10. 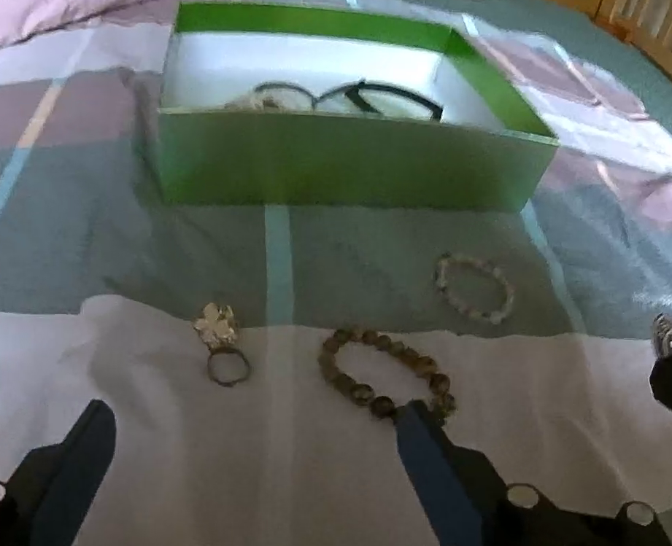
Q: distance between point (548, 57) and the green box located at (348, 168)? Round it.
25 inches
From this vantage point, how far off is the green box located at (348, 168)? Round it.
11 inches
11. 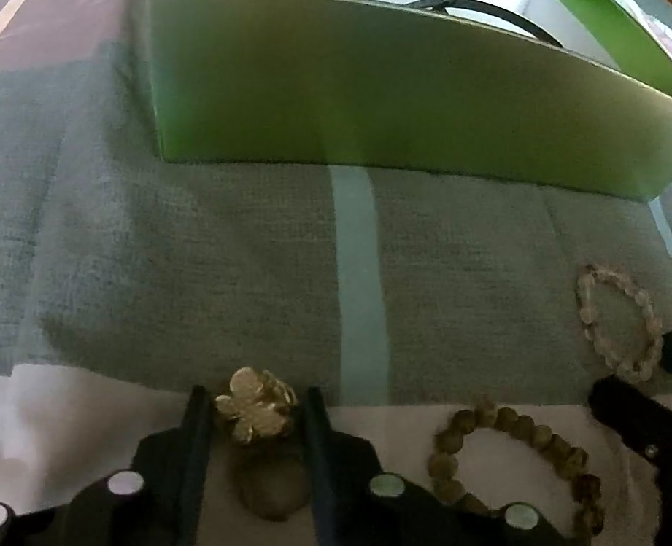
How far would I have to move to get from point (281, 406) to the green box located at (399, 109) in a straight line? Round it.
4 inches
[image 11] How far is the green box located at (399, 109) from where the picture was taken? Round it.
6 inches
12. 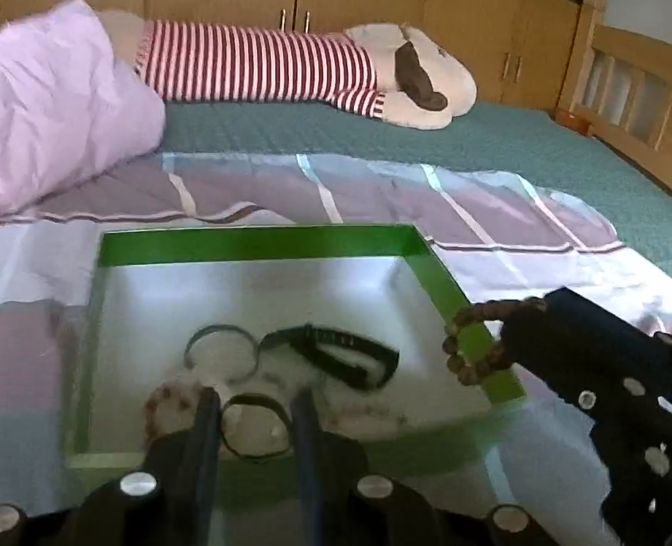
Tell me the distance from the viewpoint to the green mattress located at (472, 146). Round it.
36 inches
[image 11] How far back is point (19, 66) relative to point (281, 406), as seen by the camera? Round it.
2 inches
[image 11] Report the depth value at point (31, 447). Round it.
4 inches
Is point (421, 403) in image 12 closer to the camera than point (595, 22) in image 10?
Yes
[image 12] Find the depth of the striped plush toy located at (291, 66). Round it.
35 inches
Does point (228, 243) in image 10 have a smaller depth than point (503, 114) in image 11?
No
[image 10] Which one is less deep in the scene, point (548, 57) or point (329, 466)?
Point (329, 466)
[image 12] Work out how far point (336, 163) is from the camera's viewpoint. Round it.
26 inches
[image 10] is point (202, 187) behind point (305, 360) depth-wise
Yes
